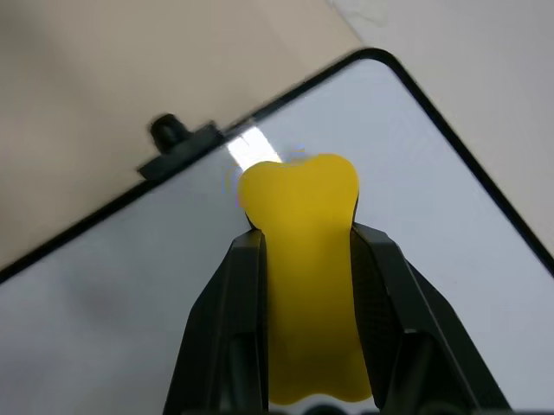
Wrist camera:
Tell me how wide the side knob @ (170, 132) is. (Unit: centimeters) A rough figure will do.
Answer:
~1 centimeter
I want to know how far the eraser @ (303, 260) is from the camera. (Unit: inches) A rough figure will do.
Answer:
~4 inches
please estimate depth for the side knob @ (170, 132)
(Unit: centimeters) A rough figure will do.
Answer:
~12 centimeters
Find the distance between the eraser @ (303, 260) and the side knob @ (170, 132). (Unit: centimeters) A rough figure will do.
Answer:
~7 centimeters
